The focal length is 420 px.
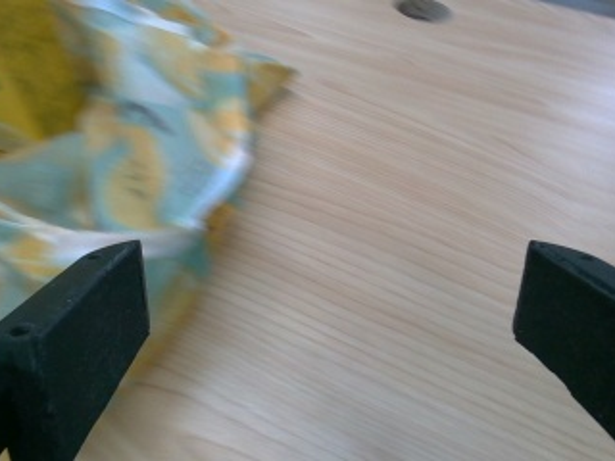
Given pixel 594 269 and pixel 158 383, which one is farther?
pixel 158 383

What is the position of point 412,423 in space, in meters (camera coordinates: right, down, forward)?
(0.037, 0.068, 0.148)

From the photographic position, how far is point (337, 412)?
0.487 feet

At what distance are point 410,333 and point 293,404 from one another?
0.055 metres

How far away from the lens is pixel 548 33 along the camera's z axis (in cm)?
35.5

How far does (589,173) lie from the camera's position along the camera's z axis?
0.798ft

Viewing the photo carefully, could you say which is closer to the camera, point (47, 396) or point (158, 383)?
point (47, 396)

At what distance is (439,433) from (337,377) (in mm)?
40

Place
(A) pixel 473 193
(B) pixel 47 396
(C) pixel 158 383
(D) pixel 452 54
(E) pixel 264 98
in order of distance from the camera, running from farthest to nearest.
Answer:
(D) pixel 452 54, (E) pixel 264 98, (A) pixel 473 193, (C) pixel 158 383, (B) pixel 47 396

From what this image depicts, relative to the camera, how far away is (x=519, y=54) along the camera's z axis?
327 millimetres

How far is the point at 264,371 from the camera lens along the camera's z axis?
0.155m

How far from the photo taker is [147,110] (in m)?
0.193

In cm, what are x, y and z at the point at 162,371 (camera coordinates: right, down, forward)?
(-5.3, 5.2, 15.2)

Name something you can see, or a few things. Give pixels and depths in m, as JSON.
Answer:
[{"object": "cloth", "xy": [83, 183], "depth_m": 0.185}]

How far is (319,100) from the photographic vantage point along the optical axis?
0.268 m

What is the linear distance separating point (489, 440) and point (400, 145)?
6.26 inches

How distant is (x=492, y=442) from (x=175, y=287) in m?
0.127

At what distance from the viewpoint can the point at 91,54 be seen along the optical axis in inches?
7.96
